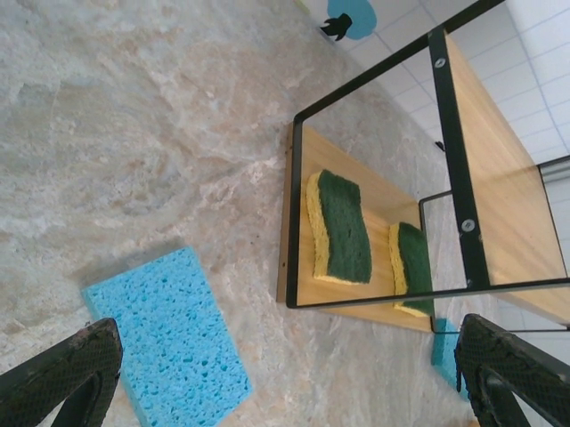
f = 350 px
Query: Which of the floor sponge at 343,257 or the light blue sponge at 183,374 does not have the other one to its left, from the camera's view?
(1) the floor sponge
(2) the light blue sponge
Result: (2) the light blue sponge
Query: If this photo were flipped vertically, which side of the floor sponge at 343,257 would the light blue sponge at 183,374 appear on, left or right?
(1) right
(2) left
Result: (2) left
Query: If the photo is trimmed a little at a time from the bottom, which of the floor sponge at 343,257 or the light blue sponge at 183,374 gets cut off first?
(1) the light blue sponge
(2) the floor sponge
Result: (1) the light blue sponge
